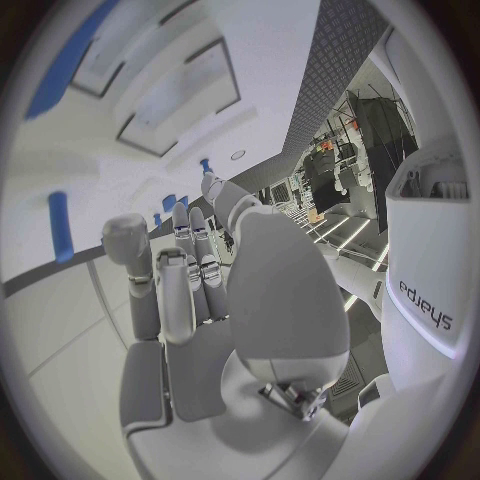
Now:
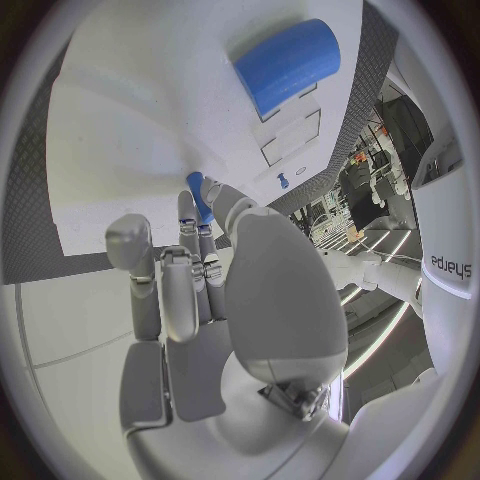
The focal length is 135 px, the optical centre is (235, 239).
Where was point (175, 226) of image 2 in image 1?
[89, 231]
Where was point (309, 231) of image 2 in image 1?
hidden
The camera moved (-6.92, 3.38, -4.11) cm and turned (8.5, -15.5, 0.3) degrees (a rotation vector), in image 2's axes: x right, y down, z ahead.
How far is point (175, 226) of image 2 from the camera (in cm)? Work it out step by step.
Same point in image 1: (89, 231)
Lens distortion: too large to triangulate
Depth by eye ≈ 22.6 cm
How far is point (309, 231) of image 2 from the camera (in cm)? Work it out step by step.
Same point in image 1: hidden, so can't triangulate
Depth by eye ≈ 74.8 cm
